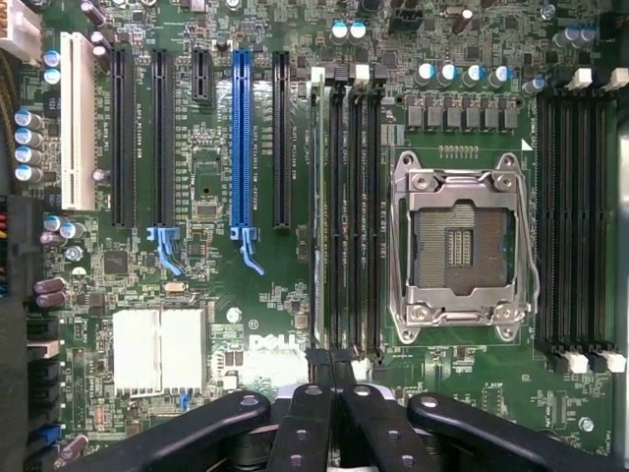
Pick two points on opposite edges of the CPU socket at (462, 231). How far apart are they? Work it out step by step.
True size ≈ 8.3 cm
Endpoints: (462, 171), (464, 326)
Size in the image = √((464 - 462)² + (326 - 171)²) = 155 px
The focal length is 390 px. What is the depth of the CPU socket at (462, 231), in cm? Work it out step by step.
Distance = focal length · true size / size in the image = 390 · 8.3 / 155 = 20.9 cm
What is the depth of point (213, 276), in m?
0.205
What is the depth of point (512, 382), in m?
0.213
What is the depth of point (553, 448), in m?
0.080
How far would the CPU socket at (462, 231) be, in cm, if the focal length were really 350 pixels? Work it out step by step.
Distance = focal length · true size / size in the image = 350 · 8.3 / 155 = 18.7 cm
